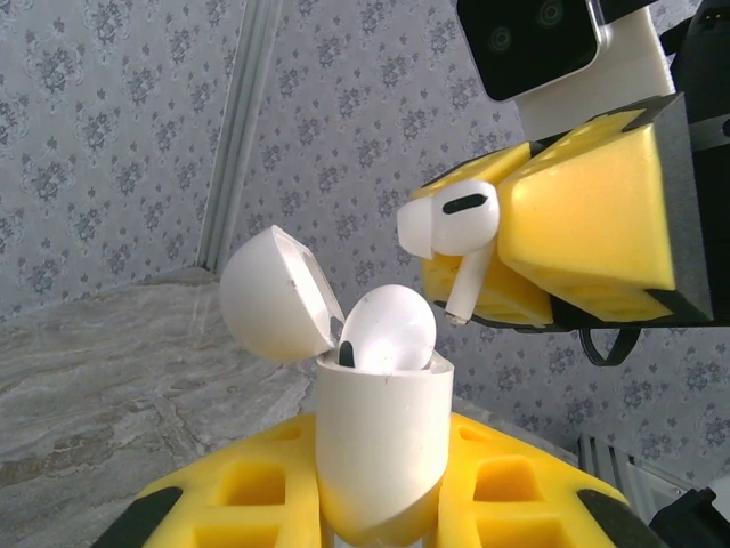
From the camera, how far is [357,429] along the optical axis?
62 mm

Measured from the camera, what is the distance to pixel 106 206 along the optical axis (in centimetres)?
62.6

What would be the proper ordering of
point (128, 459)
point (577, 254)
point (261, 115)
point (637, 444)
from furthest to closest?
point (261, 115)
point (637, 444)
point (128, 459)
point (577, 254)

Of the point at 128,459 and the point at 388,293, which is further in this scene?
the point at 128,459

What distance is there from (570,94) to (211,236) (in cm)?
78.8

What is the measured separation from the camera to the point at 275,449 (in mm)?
73

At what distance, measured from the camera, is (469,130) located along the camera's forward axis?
0.62 metres

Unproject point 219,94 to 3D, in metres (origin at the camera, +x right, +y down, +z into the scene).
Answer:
(-0.239, -0.300, 0.743)

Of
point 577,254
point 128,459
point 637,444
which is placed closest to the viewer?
point 577,254

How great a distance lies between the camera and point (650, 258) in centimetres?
9.0

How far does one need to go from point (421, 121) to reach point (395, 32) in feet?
0.42

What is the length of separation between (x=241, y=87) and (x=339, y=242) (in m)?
0.31

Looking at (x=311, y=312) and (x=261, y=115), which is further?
(x=261, y=115)

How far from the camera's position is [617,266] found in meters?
0.09

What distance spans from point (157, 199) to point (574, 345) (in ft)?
2.19

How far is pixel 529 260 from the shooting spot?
76 millimetres

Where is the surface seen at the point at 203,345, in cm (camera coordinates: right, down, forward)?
(-21.8, 9.7, 61.1)

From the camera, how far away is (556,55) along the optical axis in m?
0.14

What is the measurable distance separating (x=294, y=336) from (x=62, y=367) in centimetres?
53.6

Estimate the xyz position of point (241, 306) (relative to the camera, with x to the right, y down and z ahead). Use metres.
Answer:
(-0.021, 0.006, 0.076)

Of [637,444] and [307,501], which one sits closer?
[307,501]

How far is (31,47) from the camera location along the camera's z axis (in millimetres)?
473

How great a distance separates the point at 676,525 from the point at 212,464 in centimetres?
40.6
